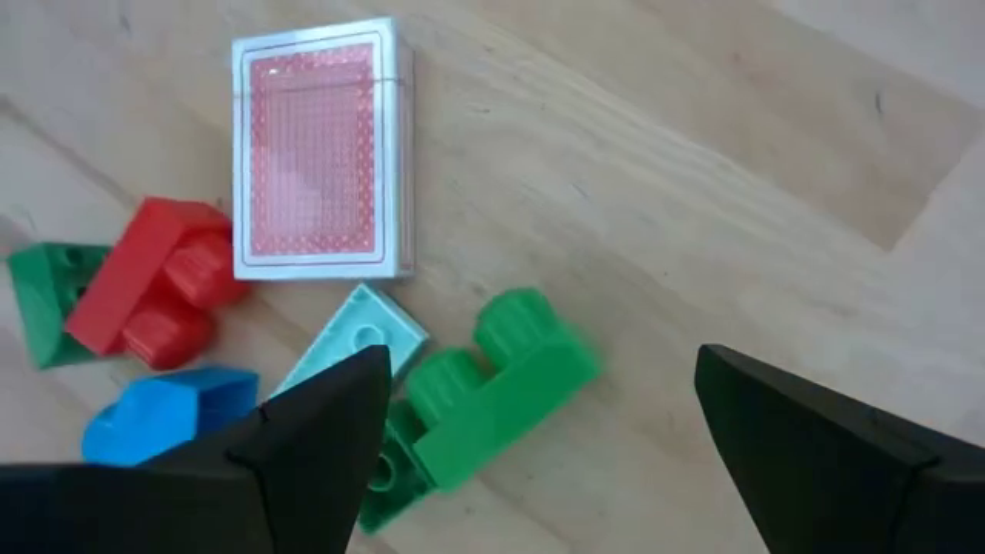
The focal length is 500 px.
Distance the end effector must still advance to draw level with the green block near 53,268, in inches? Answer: 3 inches.
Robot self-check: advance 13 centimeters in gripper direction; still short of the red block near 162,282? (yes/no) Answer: No.
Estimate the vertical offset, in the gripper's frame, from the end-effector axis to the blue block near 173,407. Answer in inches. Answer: Down by 2 inches.
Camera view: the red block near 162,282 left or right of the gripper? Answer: Left.
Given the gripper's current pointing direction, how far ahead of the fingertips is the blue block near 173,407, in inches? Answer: 2 inches.
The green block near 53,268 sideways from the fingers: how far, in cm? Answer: Left by 18 centimeters.
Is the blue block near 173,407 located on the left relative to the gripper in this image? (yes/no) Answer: Yes.
